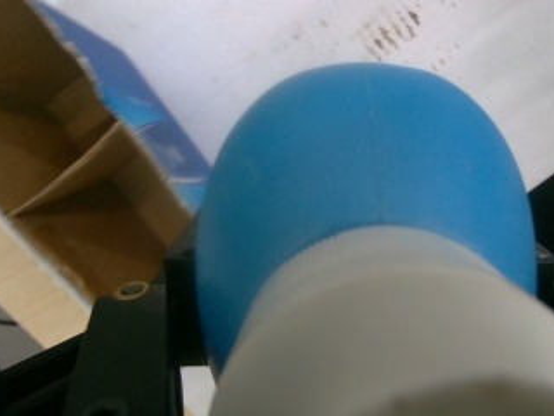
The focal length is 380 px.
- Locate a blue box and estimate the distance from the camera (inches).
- 59,182, 10.1 inches
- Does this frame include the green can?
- no
